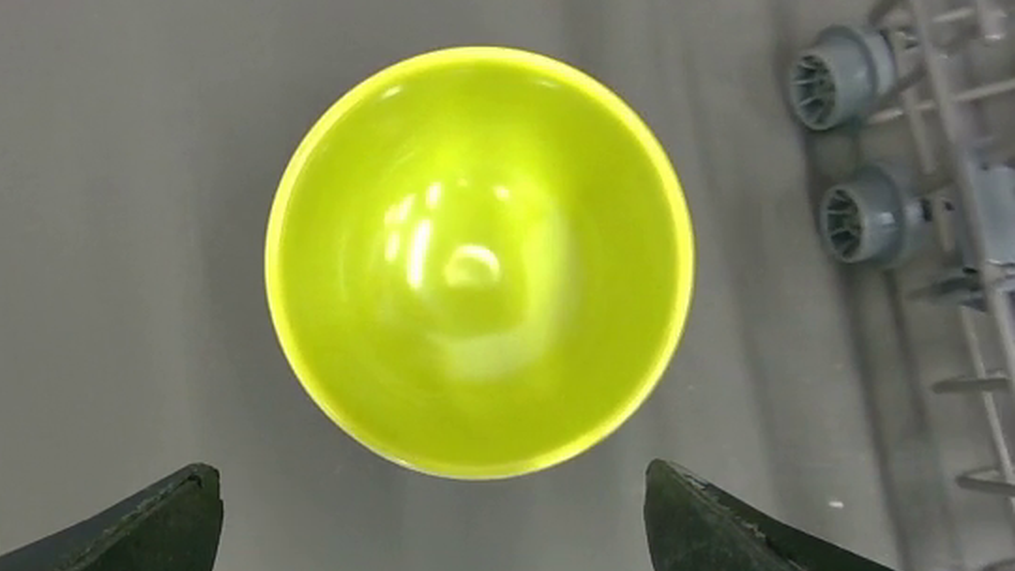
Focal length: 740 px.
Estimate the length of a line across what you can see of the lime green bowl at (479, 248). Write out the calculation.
Actual size: about 11.2 cm
Edge pixels: (480, 47), (480, 478)
Size in the image = 478 - 47 = 431 px
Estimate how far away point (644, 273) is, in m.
0.199
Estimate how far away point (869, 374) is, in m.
0.259
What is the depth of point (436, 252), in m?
0.237
